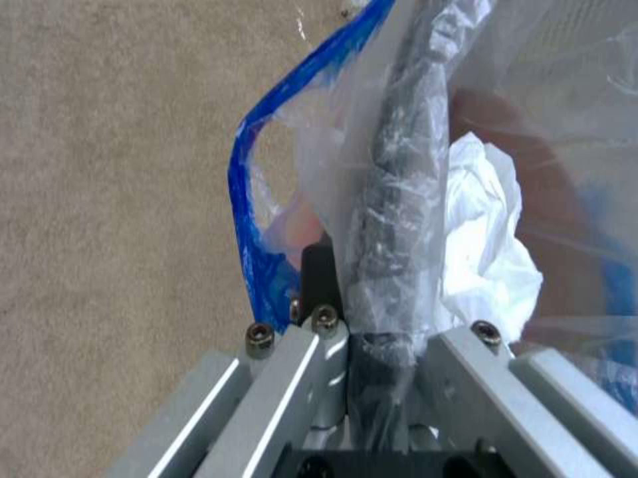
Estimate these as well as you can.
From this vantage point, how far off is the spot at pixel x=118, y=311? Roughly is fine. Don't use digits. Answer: Three hundred ninety-eight millimetres
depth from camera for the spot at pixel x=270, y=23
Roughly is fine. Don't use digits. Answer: Five hundred nine millimetres
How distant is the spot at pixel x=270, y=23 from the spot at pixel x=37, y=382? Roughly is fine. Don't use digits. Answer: Four hundred seventy-two millimetres
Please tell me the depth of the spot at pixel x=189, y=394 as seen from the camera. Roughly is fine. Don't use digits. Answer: Seventy-five millimetres
